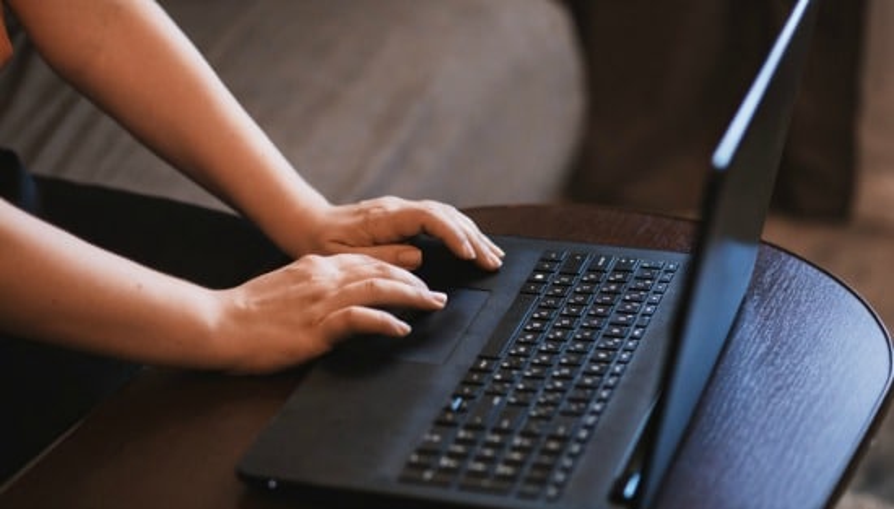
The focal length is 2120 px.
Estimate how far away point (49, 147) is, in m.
2.317
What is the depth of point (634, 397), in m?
1.539
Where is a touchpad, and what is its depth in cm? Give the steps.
Position in the image: (426, 330)
Endpoints: (343, 350), (486, 300)
Size in pixels = sqrt((486 - 343)^2 + (350 - 300)^2) = 151 px
Real size ≈ 11.8 cm
Distance = focal length * real size / size in pixels = 2120 * 11.8 / 151 = 165.7 cm
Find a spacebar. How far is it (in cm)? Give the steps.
Position in the image: (507, 326)
Endpoints: (486, 356), (530, 295)
Size in pixels = sqrt((530 - 486)^2 + (356 - 295)^2) = 75 px
Real size ≈ 5.9 cm
Distance = focal length * real size / size in pixels = 2120 * 5.9 / 75 = 166.8 cm
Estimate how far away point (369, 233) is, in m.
1.767
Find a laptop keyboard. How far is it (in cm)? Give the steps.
Position in the image: (543, 378)
Endpoints: (455, 488), (637, 261)
Size in pixels = sqrt((637 - 455)^2 + (488 - 261)^2) = 291 px
Real size ≈ 21.5 cm
Distance = focal length * real size / size in pixels = 2120 * 21.5 / 291 = 156.6 cm
